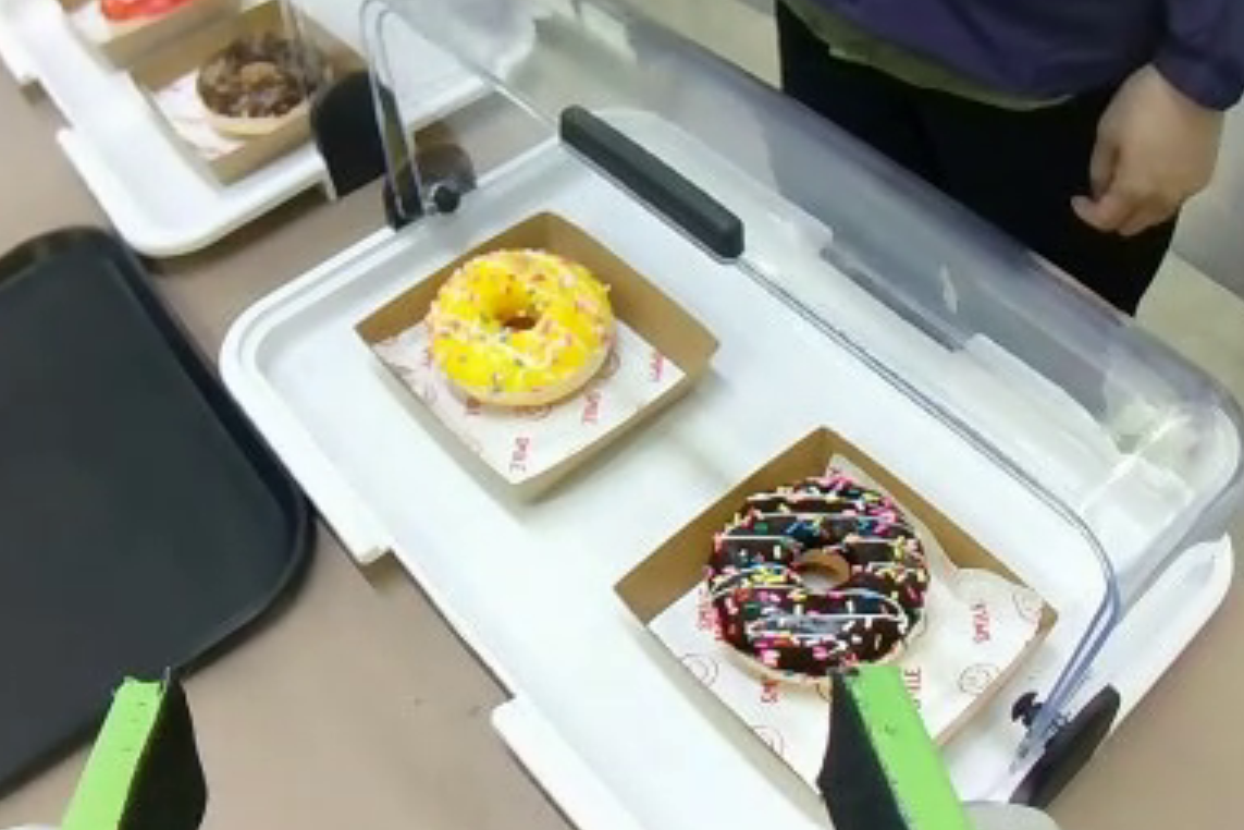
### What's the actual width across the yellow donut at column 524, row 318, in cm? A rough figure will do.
9

